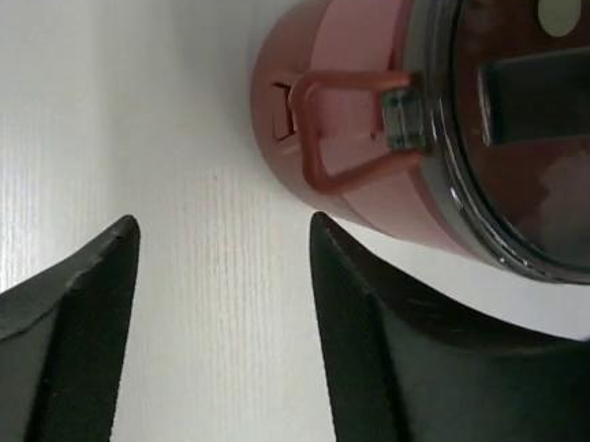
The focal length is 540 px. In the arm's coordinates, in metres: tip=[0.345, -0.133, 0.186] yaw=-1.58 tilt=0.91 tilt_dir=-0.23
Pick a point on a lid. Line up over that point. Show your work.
Lid: pixel (555, 169)
Spot straight below the gripper: (144, 191)
Error right in the picture ≈ 0.119 m
Error up in the picture ≈ 0.014 m
Picture right, in the arm's axes = (cos(yaw), sin(yaw)) = (cos(-1.58), sin(-1.58)) = (-0.009, -1.000)
Picture up, in the arm's axes = (-sin(yaw), cos(yaw)) = (1.000, -0.009)
Move = error right × picture right + error up × picture up = 0.119 × (-0.009, -1.000) + 0.014 × (1.000, -0.009) = (0.013, -0.119) m
Target = tip + move = (0.345, -0.133) + (0.013, -0.119) = (0.358, -0.252) m
Length of the move = √(0.013² + (-0.119)²) = 0.120 m
Lined up before the move (within 0.02 m)? 0.120 ≥ 0.02, so no
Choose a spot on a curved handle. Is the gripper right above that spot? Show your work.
Curved handle: pixel (313, 82)
Spot straight below the gripper: (144, 191)
Error right in the picture ≈ 0.044 m
Error up in the picture ≈ 0.045 m
Picture right, in the arm's axes = (cos(yaw), sin(yaw)) = (cos(-1.58), sin(-1.58)) = (-0.009, -1.000)
Picture up, in the arm's axes = (-sin(yaw), cos(yaw)) = (1.000, -0.009)
Move = error right × picture right + error up × picture up = 0.044 × (-0.009, -1.000) + 0.045 × (1.000, -0.009) = (0.045, -0.044) m
Target = tip + move = (0.345, -0.133) + (0.045, -0.044) = (0.390, -0.177) m
Length of the move = √(0.045² + (-0.044)²) = 0.063 m
Lined up (within 0.02 m)? 0.063 ≥ 0.02, so no
